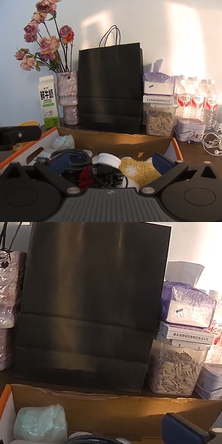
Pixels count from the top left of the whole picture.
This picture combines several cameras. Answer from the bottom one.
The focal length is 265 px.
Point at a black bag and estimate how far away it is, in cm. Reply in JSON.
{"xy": [90, 312], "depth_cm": 47.6}
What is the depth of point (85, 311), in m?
0.476
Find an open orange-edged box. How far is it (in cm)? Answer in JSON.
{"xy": [115, 408], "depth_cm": 34.2}
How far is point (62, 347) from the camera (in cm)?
49.3
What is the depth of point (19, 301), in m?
0.488
